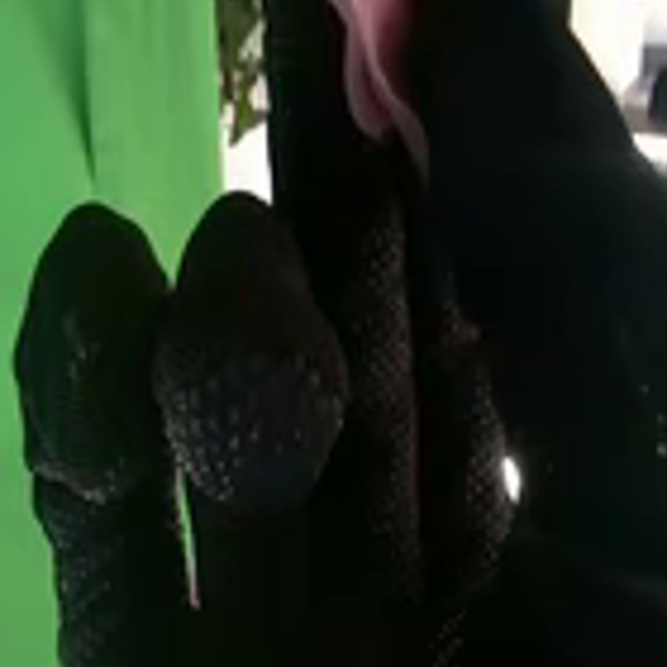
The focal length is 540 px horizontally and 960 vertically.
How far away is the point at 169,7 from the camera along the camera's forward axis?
119.9 cm

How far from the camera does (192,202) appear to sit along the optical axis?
1.300 meters

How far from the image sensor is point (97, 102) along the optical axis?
110.1cm

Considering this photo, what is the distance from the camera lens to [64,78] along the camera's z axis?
3.489 feet

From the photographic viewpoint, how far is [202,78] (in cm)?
128.2

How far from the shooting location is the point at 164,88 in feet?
3.968

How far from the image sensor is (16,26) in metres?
0.982

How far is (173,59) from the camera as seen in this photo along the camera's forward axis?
1.221 m
